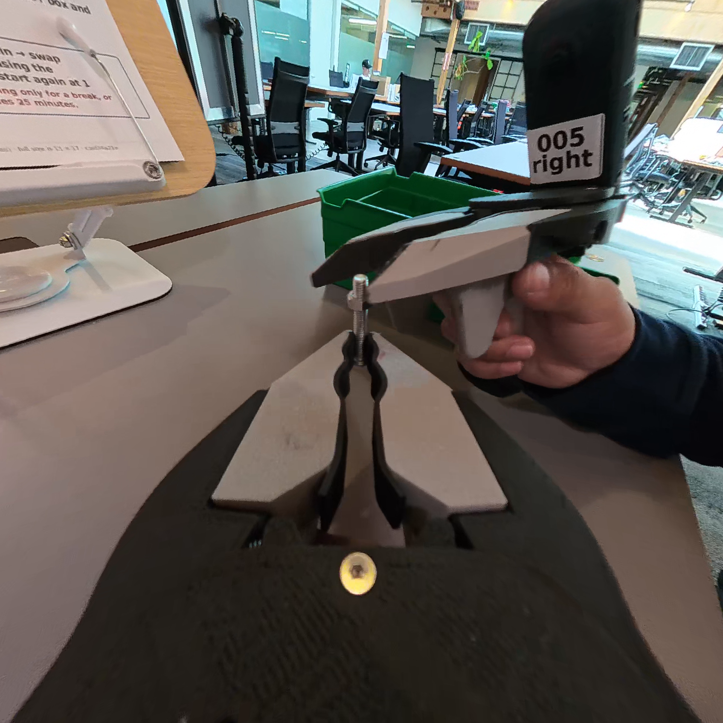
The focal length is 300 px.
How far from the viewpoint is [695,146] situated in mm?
4354

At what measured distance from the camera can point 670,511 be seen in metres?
0.207

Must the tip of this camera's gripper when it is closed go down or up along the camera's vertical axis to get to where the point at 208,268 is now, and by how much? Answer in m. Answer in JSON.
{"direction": "up", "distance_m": 0.098}

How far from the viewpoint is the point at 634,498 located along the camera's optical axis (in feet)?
0.692

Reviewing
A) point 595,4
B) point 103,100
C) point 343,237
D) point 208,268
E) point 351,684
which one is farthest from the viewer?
point 208,268

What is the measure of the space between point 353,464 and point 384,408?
126 millimetres

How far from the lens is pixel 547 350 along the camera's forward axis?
0.199 m

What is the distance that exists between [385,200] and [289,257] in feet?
0.576

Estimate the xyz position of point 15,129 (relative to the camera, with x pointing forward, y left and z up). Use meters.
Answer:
(0.183, 0.208, 0.140)

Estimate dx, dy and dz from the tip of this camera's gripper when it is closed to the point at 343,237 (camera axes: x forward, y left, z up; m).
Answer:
(0.171, 0.019, 0.118)

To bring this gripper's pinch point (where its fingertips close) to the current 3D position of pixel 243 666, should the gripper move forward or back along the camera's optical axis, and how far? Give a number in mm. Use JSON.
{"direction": "back", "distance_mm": 112}

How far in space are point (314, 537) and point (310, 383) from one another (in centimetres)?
10.9

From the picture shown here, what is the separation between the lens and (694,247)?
3539mm

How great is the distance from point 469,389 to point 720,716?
0.655 ft

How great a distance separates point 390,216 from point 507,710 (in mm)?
305

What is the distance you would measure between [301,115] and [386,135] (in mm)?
2059

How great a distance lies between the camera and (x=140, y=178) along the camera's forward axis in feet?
0.714

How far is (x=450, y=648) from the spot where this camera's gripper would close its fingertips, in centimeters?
12.4

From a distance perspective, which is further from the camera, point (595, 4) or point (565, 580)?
point (595, 4)

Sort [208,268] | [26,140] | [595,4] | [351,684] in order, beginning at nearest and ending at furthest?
[351,684], [595,4], [26,140], [208,268]

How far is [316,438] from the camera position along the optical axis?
79 mm

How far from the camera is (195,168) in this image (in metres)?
0.268

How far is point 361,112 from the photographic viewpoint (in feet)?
11.086

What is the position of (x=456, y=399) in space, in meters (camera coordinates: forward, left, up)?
(0.093, -0.029, -0.012)

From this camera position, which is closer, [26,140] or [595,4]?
[595,4]

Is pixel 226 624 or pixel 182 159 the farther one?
pixel 182 159

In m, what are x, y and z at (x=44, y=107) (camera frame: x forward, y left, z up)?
(0.192, 0.201, 0.161)
